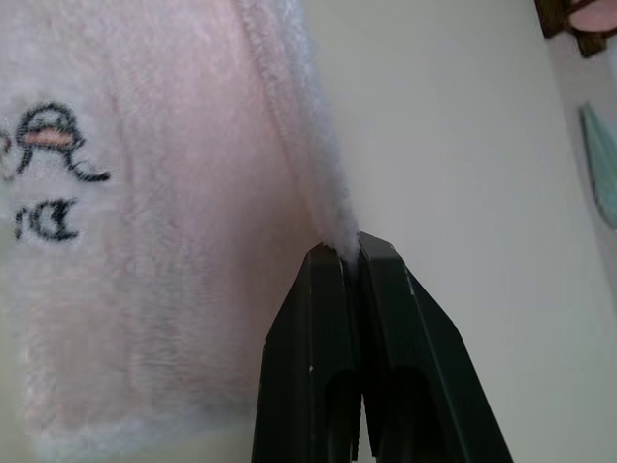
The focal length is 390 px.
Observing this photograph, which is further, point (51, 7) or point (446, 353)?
point (51, 7)

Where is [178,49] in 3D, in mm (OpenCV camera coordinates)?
(-34, -48, 102)

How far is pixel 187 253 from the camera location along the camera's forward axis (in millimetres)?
96

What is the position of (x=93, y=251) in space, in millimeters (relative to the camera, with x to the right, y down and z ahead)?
(-50, 5, 91)

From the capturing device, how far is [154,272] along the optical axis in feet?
0.305

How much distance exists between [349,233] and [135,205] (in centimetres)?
5.3

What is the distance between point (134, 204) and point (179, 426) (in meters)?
0.053

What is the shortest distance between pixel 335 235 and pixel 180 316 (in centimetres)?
4.2

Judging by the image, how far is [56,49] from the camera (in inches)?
3.73

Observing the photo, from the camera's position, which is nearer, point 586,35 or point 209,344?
point 209,344

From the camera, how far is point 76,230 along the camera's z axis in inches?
3.59

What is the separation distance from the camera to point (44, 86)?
0.093 meters

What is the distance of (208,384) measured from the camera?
91mm

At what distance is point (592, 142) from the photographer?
1.258ft

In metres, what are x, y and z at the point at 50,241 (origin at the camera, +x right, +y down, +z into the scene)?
(-0.060, 0.002, 0.089)

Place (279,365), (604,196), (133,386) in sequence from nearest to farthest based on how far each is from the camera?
(279,365), (133,386), (604,196)

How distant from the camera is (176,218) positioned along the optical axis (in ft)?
0.318

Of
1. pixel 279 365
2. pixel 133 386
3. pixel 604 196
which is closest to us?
pixel 279 365

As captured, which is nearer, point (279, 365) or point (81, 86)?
point (279, 365)

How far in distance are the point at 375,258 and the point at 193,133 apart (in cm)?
5.9

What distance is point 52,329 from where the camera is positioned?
0.085 m

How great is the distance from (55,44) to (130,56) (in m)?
0.017

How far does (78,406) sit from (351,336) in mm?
64
